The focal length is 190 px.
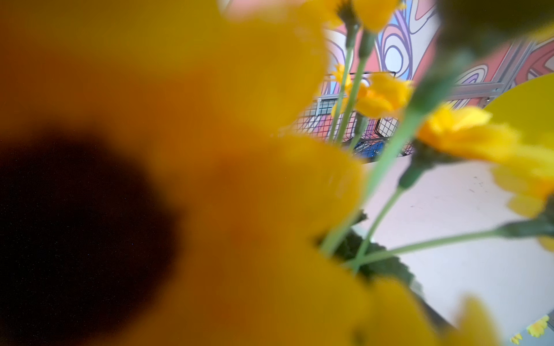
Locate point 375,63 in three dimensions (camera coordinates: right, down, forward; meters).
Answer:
(0.219, -0.225, 0.435)

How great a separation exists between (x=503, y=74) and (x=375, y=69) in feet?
1.41

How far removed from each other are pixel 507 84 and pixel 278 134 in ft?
2.86

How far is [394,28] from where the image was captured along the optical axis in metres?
0.40

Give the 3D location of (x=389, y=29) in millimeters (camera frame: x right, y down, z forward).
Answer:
(232, -273, 401)

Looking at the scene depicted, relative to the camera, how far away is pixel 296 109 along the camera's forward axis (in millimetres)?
64

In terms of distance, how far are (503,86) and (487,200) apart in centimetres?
56.1

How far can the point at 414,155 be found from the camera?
0.223ft

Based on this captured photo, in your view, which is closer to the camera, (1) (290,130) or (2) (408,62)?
(1) (290,130)

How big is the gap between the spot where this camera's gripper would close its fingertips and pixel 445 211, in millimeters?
230

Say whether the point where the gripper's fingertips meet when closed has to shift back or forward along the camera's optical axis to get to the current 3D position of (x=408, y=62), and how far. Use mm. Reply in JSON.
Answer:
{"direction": "forward", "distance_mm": 352}

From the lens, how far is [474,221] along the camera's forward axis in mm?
211

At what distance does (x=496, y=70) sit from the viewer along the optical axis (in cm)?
53.5

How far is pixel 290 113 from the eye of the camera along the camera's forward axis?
64 millimetres

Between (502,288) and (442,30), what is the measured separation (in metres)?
0.21

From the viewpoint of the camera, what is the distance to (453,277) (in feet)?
0.54

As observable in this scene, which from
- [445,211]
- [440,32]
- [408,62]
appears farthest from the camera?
[408,62]

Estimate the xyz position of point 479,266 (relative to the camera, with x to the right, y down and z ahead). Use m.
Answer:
(0.180, 0.081, 0.173)

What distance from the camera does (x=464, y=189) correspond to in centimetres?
25.0

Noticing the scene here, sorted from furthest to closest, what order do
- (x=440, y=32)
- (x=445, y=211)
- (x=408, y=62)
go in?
(x=408, y=62), (x=445, y=211), (x=440, y=32)

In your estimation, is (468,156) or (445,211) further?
(445,211)

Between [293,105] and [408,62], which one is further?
[408,62]

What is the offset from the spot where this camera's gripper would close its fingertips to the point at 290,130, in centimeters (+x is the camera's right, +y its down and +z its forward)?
(0.4, -6.3, -3.1)

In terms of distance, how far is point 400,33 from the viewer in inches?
16.16

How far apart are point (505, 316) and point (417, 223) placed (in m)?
0.08

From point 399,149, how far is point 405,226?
177 mm
